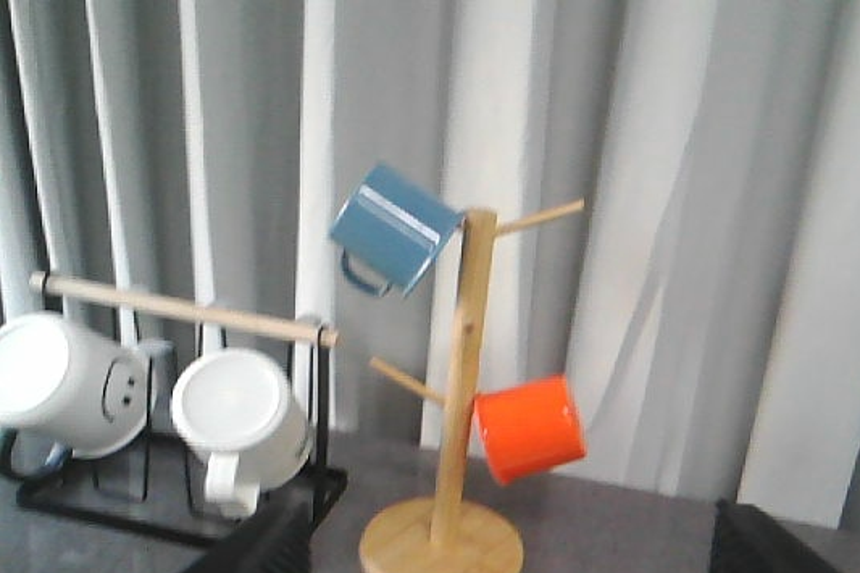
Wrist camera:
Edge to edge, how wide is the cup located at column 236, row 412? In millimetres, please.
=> 74 mm
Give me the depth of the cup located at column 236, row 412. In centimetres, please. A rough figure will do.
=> 54 cm
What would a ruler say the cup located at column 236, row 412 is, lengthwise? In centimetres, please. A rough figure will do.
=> 11 cm
